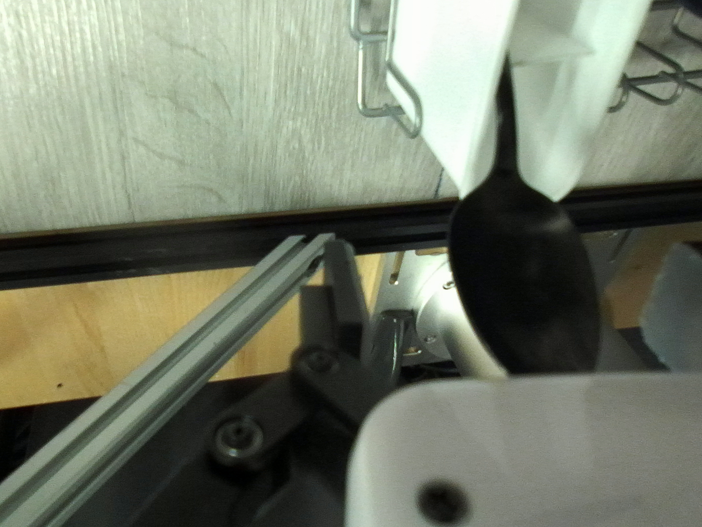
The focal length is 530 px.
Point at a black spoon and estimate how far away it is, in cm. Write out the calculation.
Position in the image: (517, 256)
Opposite edges: (448, 257), (563, 210)
Size in the image = √((563 - 448)² + (257 - 210)²) = 124 px
Real size ≈ 3.4 cm
Distance from the camera = focal length × real size / size in the image = 530 × 3.4 / 124 = 14.5 cm
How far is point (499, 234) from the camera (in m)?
0.148
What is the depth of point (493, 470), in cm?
7.1
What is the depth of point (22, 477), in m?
0.188
